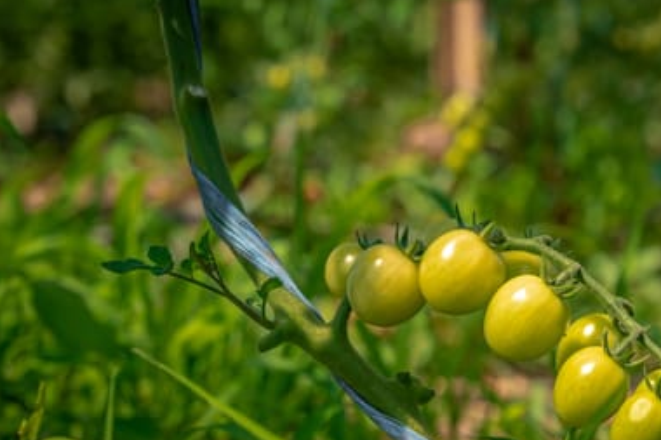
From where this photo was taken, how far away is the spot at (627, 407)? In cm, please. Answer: 57 cm
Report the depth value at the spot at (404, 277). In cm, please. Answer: 59 cm
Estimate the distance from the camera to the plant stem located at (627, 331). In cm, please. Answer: 58 cm
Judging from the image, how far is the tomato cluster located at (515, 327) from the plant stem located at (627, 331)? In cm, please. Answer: 4 cm
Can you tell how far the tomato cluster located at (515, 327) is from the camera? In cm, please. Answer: 57 cm
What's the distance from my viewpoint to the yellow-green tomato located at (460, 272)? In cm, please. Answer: 57 cm
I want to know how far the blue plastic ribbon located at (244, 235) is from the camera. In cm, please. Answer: 61 cm
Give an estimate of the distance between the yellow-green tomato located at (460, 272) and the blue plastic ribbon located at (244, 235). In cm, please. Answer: 9 cm
